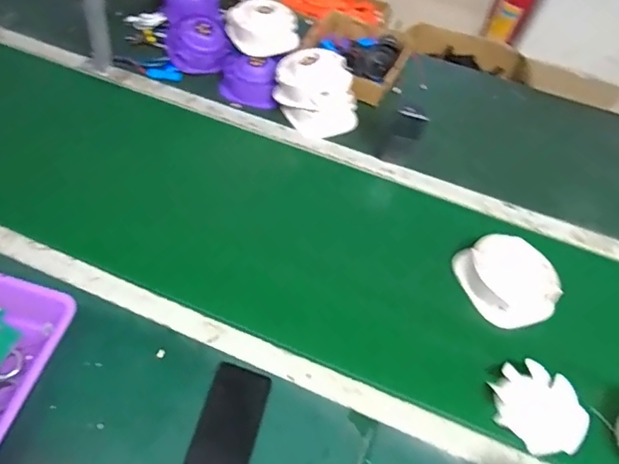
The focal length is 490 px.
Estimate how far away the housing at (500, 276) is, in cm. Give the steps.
Endpoints: (481, 236), (538, 324)
Real span ≈ 16.6 cm
Span in the image = √((538 - 481)² + (324 - 236)²) = 105 px
Distance from the camera = focal length · real span / span in the image = 490 · 16.6 / 105 = 77.5 cm
